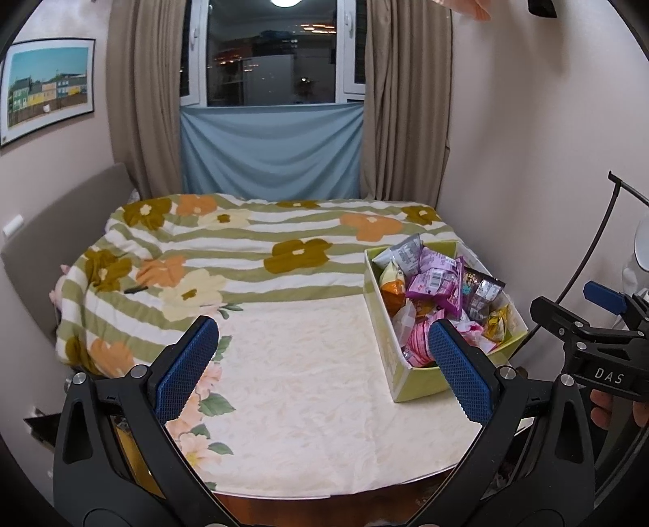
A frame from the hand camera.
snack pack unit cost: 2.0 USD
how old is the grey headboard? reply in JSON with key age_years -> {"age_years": "can't tell from the photo"}
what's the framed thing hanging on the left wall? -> It's a picture of a row of colorful houses under a blue-green sky.
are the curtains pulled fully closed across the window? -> No, they're open, with the window glass showing between them.
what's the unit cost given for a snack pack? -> The snack pack unit cost is given as 2.0 USD.
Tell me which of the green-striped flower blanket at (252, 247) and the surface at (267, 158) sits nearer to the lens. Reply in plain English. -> The green-striped flower blanket at (252, 247), by the look of it.
